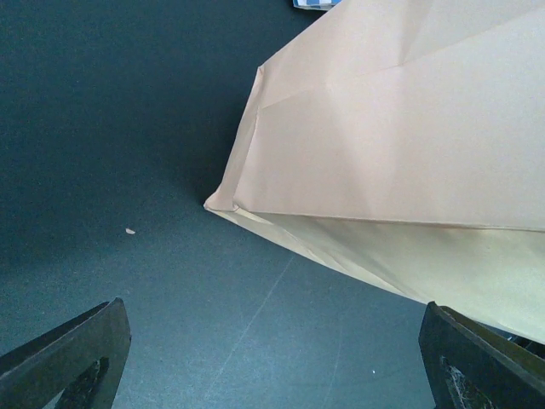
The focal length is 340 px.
Query: Distance from the spot at 140,60 to the spot at 466,370? Use mm. Answer in a sentence.
Result: Between the spot at 466,370 and the spot at 140,60, the distance is 232 millimetres.
Query: Please tell me the depth of the spot at 342,394 as seen from the camera. Use mm. Answer in a sentence.
Result: Seen from the camera, the spot at 342,394 lies at a depth of 261 millimetres.
Query: How much distance separates the camera from the spot at 486,239? Use mm. Answer in a sentence.
Result: The spot at 486,239 lies at roughly 85 millimetres from the camera.
Query: Who's closer to the camera, the spot at 466,370 or the spot at 207,274? Answer in a sentence.
Result: When the spot at 466,370 and the spot at 207,274 are compared by distance to the camera, the closer is the spot at 466,370.
Query: The spot at 72,112 from the spot at 14,39, distance? Use mm. Answer in a sentence.
Result: In the real scene, the spot at 72,112 and the spot at 14,39 are separated by 46 millimetres, point to point.
Query: From where the camera sits, does the spot at 140,60 lie nearer than the spot at 14,39? Return a boolean.
Result: False
Query: What's the z-distance of the spot at 72,112 from the camera? Use mm. Answer in a sentence.
Result: From where the picture was taken, the spot at 72,112 is about 190 millimetres away.
Query: The spot at 342,394 to the spot at 207,274, how far? Use mm. Answer in a sentence.
Result: The vector from the spot at 342,394 to the spot at 207,274 has a length of 149 millimetres.
